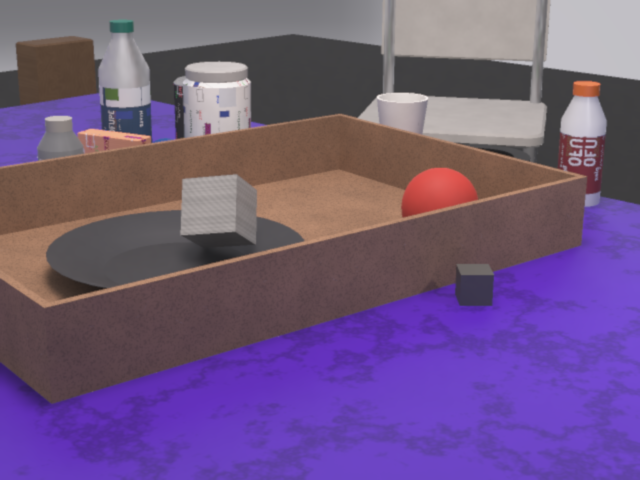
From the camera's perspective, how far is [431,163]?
1292mm

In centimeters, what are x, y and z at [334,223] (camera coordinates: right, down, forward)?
(1.6, -1.8, 120.5)

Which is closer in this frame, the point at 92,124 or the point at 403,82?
the point at 92,124

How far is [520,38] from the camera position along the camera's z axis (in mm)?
2741

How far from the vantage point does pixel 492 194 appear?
122.4 cm

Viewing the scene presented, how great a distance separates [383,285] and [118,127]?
530mm

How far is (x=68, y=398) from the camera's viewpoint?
2.619 ft

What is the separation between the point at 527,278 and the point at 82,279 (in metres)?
0.419

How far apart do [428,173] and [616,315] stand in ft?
0.822

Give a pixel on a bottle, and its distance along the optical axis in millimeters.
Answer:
(124, 84), 1349 millimeters

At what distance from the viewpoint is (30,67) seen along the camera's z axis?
8.205 feet

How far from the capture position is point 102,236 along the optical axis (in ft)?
3.633

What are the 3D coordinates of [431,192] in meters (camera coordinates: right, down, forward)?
(0.112, -0.048, 1.091)

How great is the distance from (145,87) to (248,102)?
0.130 metres

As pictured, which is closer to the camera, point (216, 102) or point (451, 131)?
point (216, 102)

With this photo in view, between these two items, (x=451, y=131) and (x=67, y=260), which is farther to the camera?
(x=451, y=131)

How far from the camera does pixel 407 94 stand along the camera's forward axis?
1.505 meters

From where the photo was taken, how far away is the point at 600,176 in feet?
4.215
